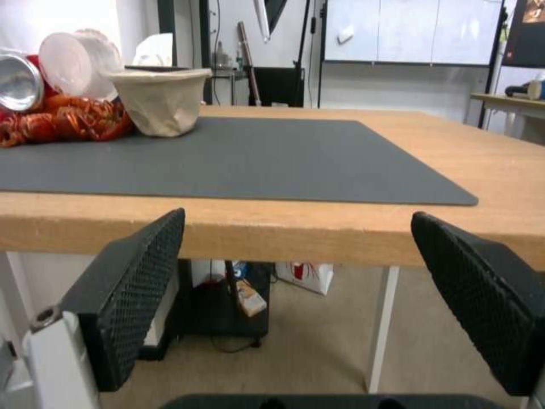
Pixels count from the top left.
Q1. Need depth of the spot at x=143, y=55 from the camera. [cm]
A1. Looks like 73.7 centimetres.

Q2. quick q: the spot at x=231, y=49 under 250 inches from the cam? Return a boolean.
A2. True

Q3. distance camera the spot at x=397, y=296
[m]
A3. It's roughly 1.443 metres from the lens.

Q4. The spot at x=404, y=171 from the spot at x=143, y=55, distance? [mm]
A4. Approximately 717 millimetres.

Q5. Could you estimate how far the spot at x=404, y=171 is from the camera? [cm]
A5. The depth is 30.3 centimetres.

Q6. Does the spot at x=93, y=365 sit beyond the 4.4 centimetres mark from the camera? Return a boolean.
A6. True

